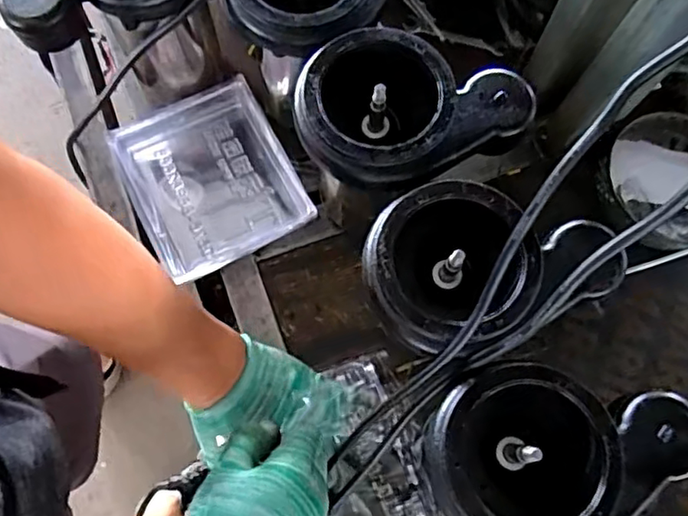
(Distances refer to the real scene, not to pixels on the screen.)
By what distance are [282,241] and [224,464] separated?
0.800 ft

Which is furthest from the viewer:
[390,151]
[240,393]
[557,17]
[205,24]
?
[205,24]

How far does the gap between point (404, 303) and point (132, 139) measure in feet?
1.175

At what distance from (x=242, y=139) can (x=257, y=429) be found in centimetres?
31.1

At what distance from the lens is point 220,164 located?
24.19 inches

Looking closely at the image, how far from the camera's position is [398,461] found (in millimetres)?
515

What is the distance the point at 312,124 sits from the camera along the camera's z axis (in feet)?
1.419

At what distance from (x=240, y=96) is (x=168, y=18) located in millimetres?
127

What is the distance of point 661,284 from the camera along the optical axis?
1.923 ft

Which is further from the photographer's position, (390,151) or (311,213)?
(311,213)

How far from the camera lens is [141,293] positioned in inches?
15.75

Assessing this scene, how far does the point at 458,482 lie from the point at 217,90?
0.437 m

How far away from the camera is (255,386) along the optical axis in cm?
48.6

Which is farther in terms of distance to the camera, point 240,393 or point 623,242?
point 240,393

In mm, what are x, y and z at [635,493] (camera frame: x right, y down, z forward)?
(176, 142, 366)

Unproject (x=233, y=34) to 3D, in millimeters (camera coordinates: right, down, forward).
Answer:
(-121, -244, 662)

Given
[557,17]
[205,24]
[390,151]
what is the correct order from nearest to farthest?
1. [390,151]
2. [557,17]
3. [205,24]

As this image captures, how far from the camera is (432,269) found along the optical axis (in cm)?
44.2

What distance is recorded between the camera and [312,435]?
0.433 metres

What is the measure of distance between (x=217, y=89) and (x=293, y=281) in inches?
8.22

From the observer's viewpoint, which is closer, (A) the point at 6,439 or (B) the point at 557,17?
(A) the point at 6,439

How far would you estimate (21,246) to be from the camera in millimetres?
344

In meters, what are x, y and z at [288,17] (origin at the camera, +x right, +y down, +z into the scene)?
(-0.042, -0.181, 0.458)
